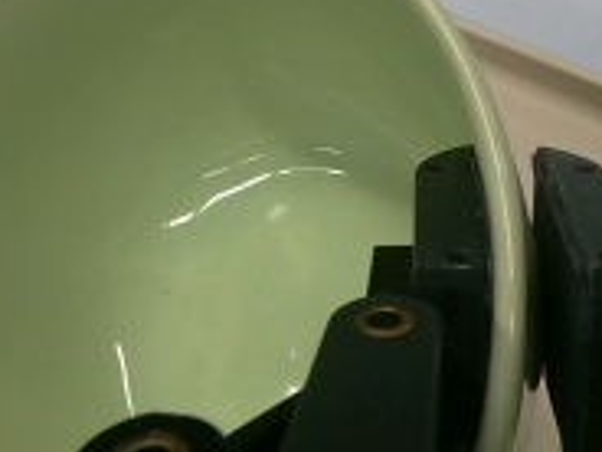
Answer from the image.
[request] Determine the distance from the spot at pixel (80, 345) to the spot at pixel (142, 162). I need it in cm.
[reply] About 4.6 cm
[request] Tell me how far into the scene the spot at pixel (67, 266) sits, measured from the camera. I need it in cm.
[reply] About 18.6 cm
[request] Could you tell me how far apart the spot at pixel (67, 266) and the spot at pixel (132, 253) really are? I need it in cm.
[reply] About 1.5 cm
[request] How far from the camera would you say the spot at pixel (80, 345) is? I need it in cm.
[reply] About 18.5 cm
